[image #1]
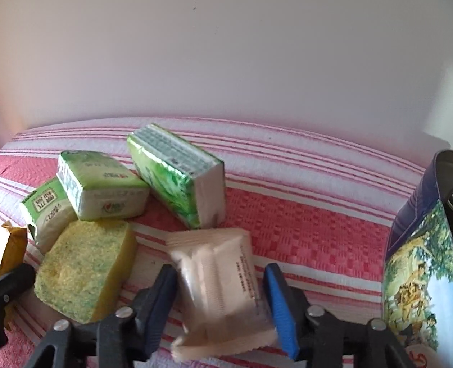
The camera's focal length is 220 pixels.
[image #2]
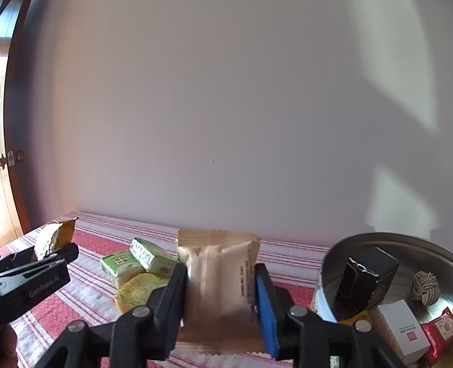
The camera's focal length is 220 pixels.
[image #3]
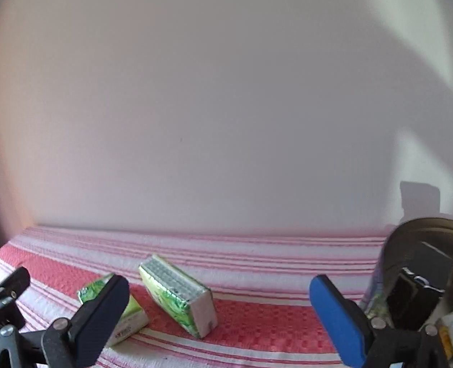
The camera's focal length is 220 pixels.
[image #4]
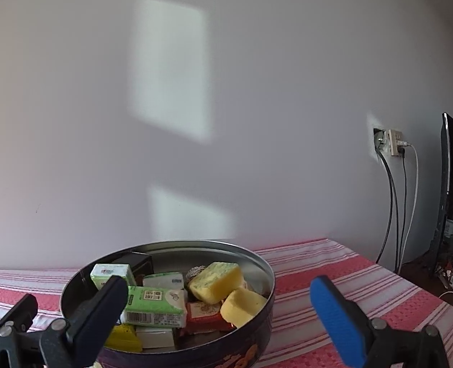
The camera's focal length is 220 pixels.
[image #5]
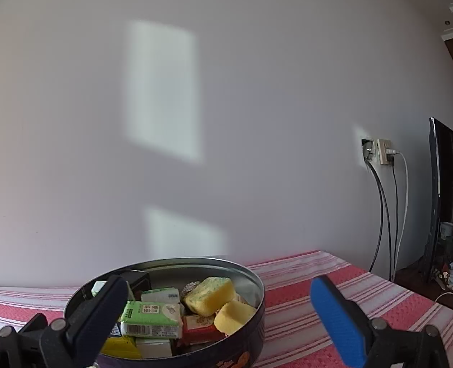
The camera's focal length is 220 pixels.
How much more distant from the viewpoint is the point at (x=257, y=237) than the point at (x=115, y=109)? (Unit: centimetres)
about 7.7 centimeters
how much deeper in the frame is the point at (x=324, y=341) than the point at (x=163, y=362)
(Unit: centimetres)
about 7.2 centimeters
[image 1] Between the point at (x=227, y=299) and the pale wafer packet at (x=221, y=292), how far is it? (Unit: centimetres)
about 0.5 centimeters
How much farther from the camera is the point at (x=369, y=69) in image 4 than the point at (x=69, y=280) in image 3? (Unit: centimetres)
30.2 centimeters
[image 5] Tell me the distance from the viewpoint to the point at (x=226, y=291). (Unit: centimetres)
about 24.5 centimeters
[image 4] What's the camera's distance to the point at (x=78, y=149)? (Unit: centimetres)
about 37.5 centimeters
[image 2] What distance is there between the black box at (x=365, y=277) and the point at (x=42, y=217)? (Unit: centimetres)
about 107.4 centimeters
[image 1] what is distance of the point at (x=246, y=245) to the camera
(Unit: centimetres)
about 11.2 centimeters
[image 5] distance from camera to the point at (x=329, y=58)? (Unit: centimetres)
about 54.6 centimeters
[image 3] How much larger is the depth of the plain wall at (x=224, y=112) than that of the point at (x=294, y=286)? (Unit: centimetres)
about 4.6 centimeters
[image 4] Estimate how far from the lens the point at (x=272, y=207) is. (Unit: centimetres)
about 47.8 centimeters
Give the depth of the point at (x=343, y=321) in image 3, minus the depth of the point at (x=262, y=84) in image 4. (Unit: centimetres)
-38.3 centimeters
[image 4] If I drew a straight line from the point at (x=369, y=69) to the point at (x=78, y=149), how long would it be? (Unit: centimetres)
about 82.0 centimeters
